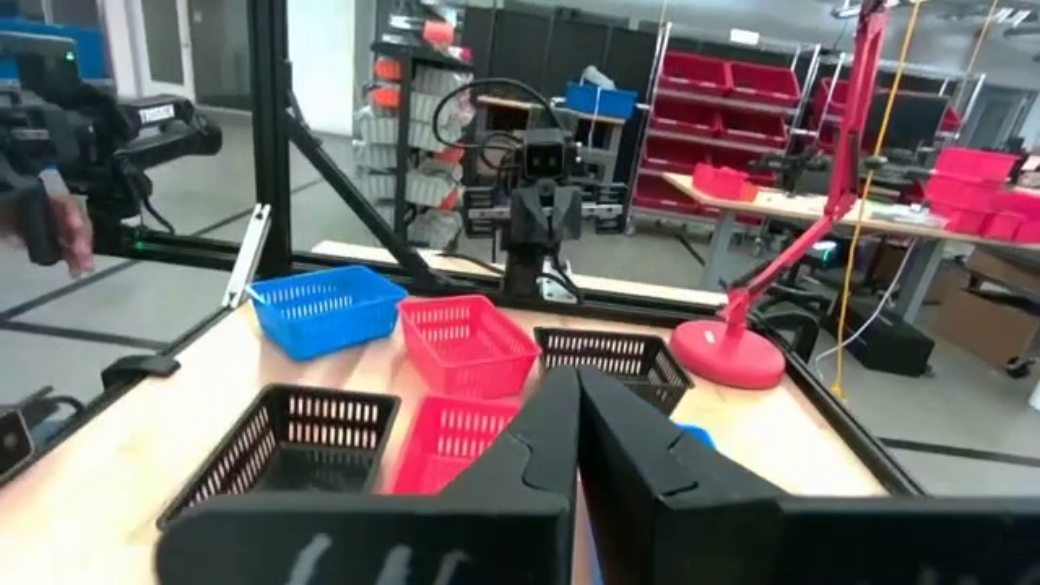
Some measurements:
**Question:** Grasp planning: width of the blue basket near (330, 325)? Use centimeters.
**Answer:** ~15.9 cm

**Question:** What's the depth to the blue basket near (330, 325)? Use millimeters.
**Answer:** ~566 mm

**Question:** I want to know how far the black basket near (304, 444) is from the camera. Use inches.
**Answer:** ~17.2 in

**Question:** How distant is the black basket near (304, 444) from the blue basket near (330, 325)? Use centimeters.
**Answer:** ~16.0 cm

